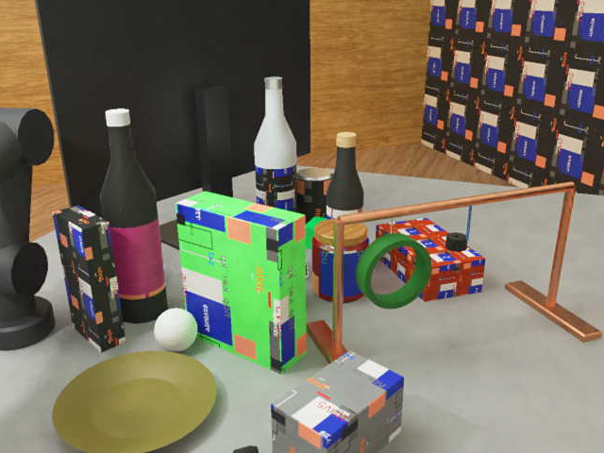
A straight line from the box located at (340, 410) to the plate located at (134, 403) would be 25.9 centimetres long.
Pixel (366, 366) and the can located at (312, 192) sit about 54.1 centimetres from each other.
Looking through the camera, pixel (275, 203) is about 106.1 centimetres away.
The range from the camera to the can located at (312, 192) is 112.5 centimetres.
The front-to-back separation from the box located at (340, 410) back to pixel (32, 363) is 19.0 centimetres.
